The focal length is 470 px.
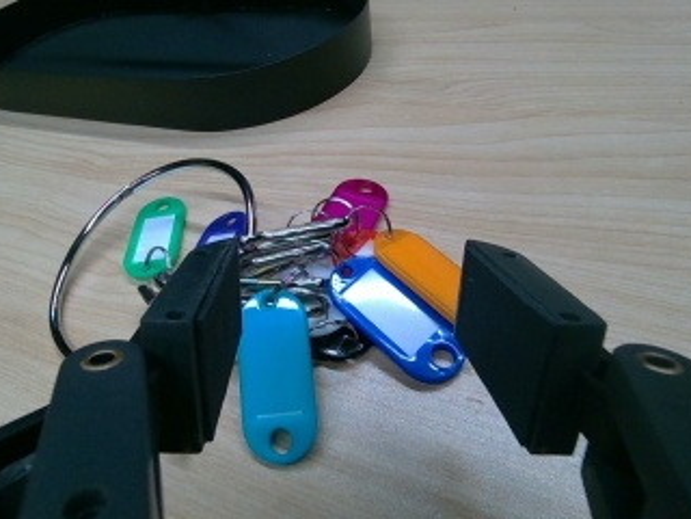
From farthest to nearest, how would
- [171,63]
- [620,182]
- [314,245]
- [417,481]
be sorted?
1. [171,63]
2. [620,182]
3. [314,245]
4. [417,481]

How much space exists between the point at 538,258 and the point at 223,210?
12.5 centimetres

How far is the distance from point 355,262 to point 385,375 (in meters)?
0.036

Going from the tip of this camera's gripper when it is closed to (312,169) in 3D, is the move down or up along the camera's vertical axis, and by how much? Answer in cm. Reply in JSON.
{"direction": "up", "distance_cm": 4.7}

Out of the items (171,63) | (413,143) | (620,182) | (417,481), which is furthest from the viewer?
(171,63)

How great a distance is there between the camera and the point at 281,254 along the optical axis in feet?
0.490

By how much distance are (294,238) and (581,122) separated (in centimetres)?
14.5

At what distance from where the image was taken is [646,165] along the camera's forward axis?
0.623 ft

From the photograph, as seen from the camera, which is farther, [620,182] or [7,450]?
[620,182]

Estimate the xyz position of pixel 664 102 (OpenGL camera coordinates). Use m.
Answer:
(0.140, 0.069, -0.216)

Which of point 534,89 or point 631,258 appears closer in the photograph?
point 631,258

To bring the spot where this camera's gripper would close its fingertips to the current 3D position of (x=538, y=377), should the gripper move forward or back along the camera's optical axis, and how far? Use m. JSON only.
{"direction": "back", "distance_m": 0.038}

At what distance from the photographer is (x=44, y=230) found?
0.204m

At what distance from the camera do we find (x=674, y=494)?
5.0 centimetres

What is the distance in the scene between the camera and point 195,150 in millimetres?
233

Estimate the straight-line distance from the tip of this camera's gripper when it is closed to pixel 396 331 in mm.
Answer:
35

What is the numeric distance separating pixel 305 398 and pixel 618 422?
0.260 ft

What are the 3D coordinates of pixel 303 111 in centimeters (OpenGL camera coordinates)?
(-2.2, 7.8, -24.5)

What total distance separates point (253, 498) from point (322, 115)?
0.182m

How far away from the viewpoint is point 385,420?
131mm

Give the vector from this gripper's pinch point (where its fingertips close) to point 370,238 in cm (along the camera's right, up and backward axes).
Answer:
(0.8, 1.3, -5.0)

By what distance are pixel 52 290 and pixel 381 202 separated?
0.131m

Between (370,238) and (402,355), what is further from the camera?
(370,238)

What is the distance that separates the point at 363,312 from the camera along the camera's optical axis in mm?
144

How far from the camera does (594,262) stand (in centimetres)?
16.1

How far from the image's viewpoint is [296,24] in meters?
0.317

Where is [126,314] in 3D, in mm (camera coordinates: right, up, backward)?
(-80, -20, -166)
